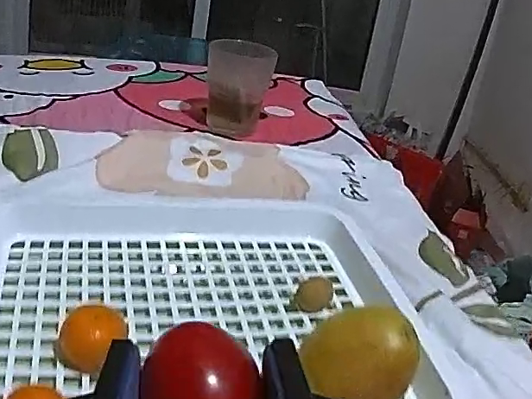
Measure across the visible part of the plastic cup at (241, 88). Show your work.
Physical span ≈ 7.4 cm
Edges: (208, 86), (266, 90)
Span in the image = √((266 − 208)² + (90 − 86)²) = 58 px
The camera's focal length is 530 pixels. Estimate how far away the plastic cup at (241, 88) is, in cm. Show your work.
Depth = focal length × physical span ÷ span in the image = 530 × 7.4 ÷ 58 = 67.6 cm
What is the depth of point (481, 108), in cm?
204.2
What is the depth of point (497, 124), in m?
1.933
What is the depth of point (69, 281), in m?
0.383
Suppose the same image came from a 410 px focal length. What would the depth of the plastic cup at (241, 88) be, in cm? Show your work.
Depth = focal length × physical span ÷ span in the image = 410 × 7.4 ÷ 58 = 52.3 cm
